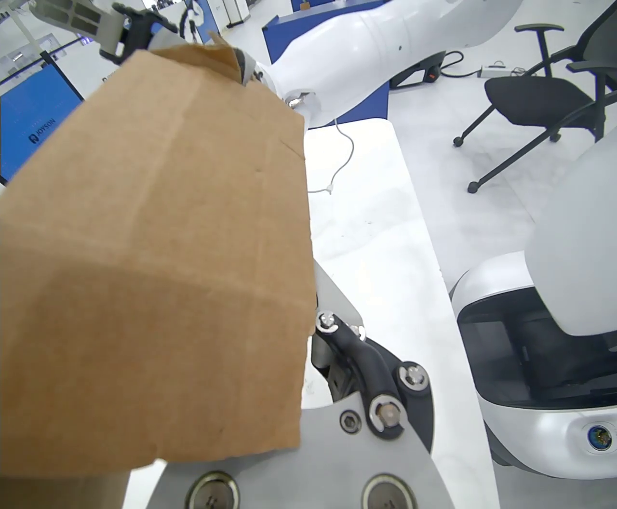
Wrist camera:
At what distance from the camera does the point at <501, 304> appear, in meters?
about 0.638 meters
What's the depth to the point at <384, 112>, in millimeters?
about 1321 millimeters
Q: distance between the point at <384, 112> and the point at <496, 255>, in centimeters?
about 98.2 centimeters
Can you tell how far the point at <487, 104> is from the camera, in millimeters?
about 1647 millimeters
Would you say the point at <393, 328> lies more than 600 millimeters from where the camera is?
no
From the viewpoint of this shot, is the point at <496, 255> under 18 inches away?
no
